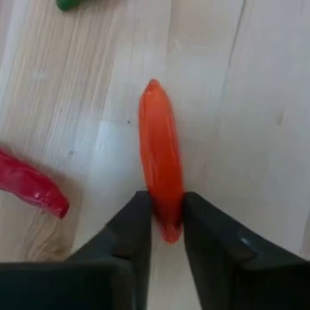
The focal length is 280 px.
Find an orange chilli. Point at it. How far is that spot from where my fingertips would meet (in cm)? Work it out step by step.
Where the fingertips would meet: at (167, 206), depth ≈ 11.0 cm
Orange chilli: at (160, 168), depth ≈ 9.9 cm
Forward = object depth - fingertip depth = 9.9 - 11.0 = -1.1 cm
Right of the fingertips ≈ -0.3 cm
Down from the fingertips ≈ -1.5 cm
Total distance = √(forward² + right² + down²) = √((-1.1)² + (-0.3)² + (-1.5)²) = 1.9 cm
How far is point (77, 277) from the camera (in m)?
0.036
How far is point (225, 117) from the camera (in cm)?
10.5
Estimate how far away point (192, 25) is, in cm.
10.4
